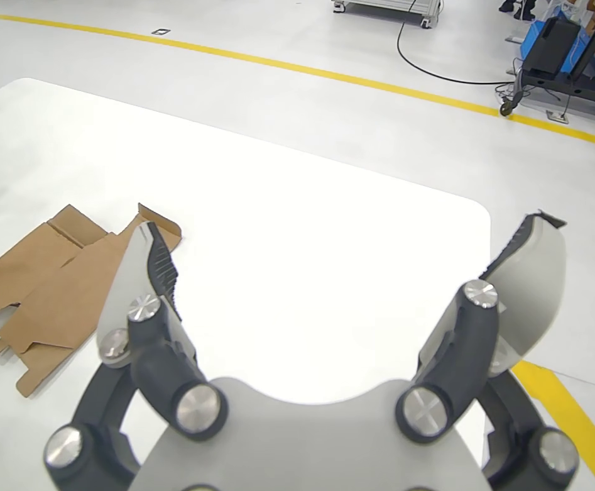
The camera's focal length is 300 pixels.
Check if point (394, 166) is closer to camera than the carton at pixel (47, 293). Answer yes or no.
no
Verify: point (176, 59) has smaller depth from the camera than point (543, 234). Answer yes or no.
no
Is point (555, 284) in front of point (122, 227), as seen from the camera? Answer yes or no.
yes
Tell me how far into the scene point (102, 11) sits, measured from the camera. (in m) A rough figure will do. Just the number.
2.67
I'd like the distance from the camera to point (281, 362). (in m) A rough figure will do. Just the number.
0.33
